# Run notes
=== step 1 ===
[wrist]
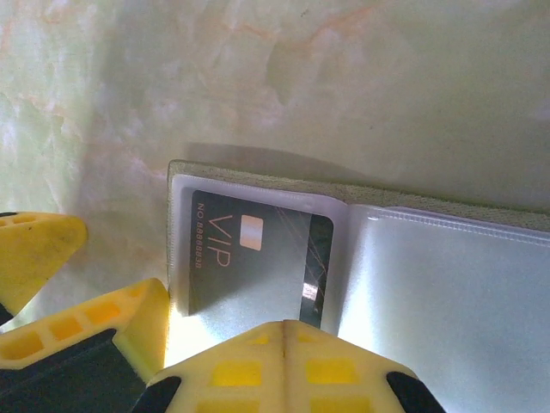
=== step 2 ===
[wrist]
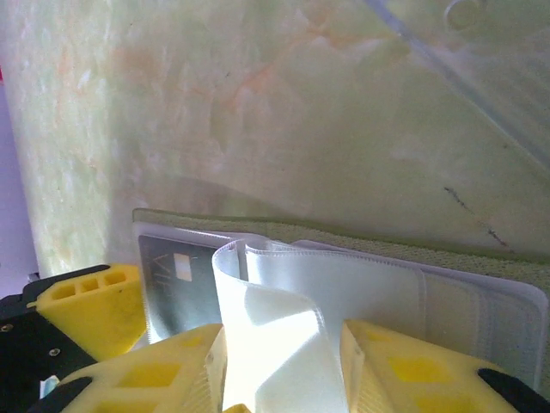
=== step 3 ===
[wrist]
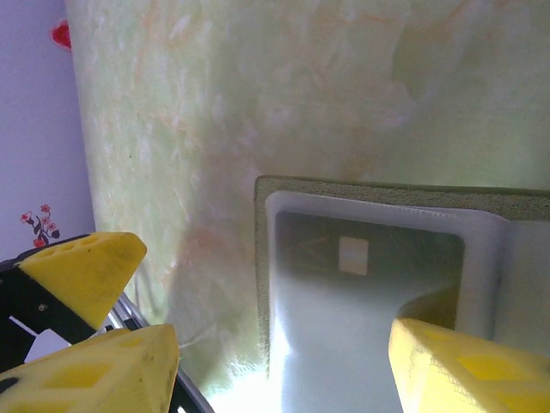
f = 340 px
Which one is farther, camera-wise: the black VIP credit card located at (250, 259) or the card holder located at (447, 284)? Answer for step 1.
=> The black VIP credit card.
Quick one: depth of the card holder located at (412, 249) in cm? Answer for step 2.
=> Approx. 8.8 cm.
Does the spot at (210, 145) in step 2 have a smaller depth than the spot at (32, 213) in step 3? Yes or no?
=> Yes.
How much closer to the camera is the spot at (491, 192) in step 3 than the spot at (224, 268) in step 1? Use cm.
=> 3.5 cm.
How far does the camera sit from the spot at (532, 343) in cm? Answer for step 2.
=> Approx. 7.2 cm.
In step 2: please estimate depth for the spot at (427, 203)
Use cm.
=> Approx. 8.3 cm.
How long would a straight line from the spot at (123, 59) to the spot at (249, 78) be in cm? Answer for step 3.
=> Approx. 18.1 cm.
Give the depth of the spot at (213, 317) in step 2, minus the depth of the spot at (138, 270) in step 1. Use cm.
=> -5.2 cm.
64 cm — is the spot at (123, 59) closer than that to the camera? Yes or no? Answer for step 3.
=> Yes.
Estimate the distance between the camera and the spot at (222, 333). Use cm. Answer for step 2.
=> Approx. 8.8 cm.
